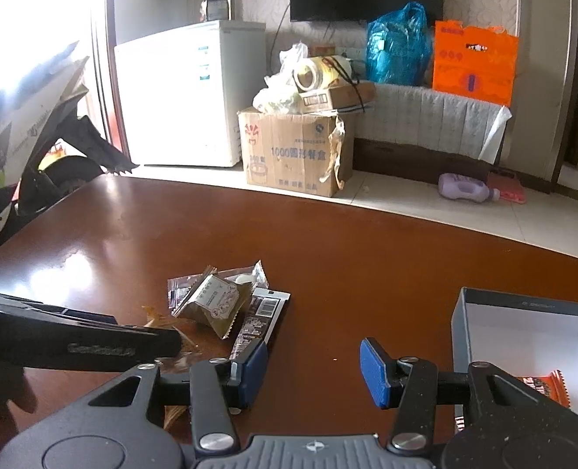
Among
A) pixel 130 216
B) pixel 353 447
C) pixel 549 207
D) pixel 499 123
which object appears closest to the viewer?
pixel 353 447

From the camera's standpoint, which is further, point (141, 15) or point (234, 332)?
point (141, 15)

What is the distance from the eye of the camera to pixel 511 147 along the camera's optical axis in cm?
161.3

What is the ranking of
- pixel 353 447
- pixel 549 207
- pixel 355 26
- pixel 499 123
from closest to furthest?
pixel 353 447, pixel 499 123, pixel 549 207, pixel 355 26

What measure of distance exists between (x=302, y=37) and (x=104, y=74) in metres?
1.390

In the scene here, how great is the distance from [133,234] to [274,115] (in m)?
1.127

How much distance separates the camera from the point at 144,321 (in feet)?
0.941

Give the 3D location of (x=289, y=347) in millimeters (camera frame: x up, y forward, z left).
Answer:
(-93, 256, 1)

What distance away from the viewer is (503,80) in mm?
1171

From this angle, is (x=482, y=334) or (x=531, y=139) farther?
(x=531, y=139)

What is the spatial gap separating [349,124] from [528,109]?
1159 mm

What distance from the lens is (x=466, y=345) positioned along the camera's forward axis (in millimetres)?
193

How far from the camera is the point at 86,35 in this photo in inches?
62.81

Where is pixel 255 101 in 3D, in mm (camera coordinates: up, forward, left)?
(667, 1523, 175)

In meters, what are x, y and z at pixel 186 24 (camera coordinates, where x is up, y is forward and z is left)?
(1.698, 2.097, 0.847)

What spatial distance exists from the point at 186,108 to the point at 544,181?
225.0cm

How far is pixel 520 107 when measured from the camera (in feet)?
4.798

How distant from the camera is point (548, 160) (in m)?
1.523

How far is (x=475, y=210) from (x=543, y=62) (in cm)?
109.8

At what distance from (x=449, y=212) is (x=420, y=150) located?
400mm

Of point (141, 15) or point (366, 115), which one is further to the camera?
point (141, 15)

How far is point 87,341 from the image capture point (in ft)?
0.375

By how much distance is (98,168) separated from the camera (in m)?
1.147
